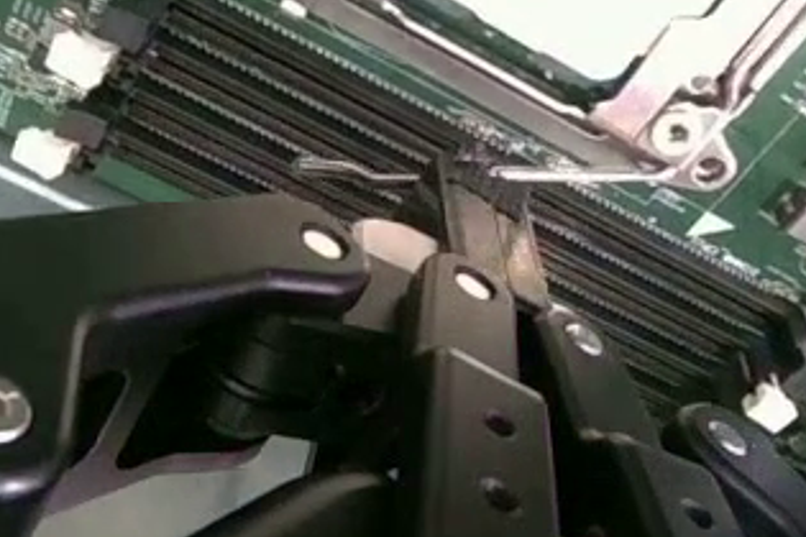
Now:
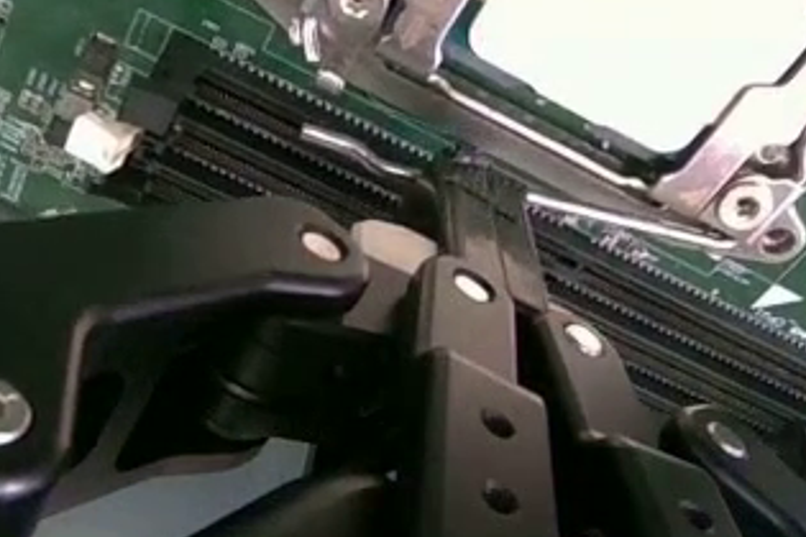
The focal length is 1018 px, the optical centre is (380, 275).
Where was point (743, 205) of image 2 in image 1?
[674, 132]
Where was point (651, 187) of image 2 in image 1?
[589, 115]
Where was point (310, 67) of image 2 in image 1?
out of view
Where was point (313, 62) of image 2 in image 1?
out of view
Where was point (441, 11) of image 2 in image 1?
out of view
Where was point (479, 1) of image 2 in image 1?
out of view
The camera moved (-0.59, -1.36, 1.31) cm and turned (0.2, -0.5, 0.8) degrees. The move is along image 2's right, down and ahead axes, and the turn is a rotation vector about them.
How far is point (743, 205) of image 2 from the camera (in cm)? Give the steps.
Same point in image 1: (674, 132)
Lens distortion: small
Corrected for the turn = (674, 132) rotated by (-0.2, 0.5, -0.8) degrees = (681, 131)
Disparity in y = 131 - 205 = -74 px
Pixels from centre = 131 - 275 = -144 px
Depth = (focal length * move down - pixels from centre * move ahead) / disparity = (1018 * (-1.36) - (-144) * 1.31) / (-74) = (-1384.48 - (-188.64)) / (-74) = -1195.84 / (-74) = 16.2 cm
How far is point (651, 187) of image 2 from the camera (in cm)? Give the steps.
Same point in image 1: (589, 115)
Lens distortion: small
Corrected for the turn = (589, 115) rotated by (-0.2, 0.5, -0.8) degrees = (596, 115)
Disparity in y = 115 - 187 = -72 px
Pixels from centre = 115 - 275 = -160 px
Depth = (focal length * move down - pixels from centre * move ahead) / disparity = (1018 * (-1.36) - (-160) * 1.31) / (-72) = (-1384.48 - (-209.6)) / (-72) = -1174.88 / (-72) = 16.3 cm
